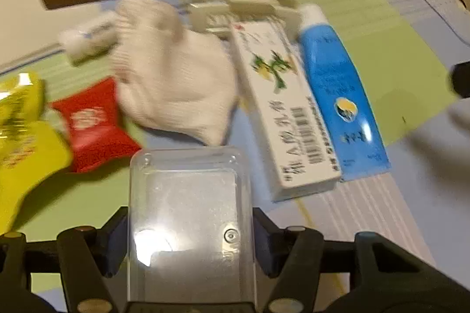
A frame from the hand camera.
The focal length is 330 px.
Prompt: Quick one: is the white cloth near (176, 77) under 4 centimetres wide?
Response: Nope.

Prompt: Looking at this photo, what's the depth of the white cloth near (176, 77)? Say it as you would aloud.
Response: Nineteen centimetres.

